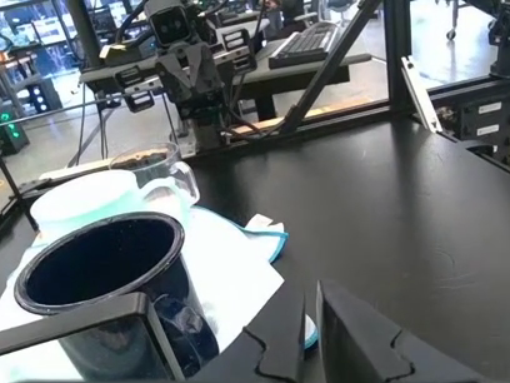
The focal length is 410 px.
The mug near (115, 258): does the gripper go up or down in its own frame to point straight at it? Down
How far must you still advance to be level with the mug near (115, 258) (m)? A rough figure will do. Around 0.17 metres
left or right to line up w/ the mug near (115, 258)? Left
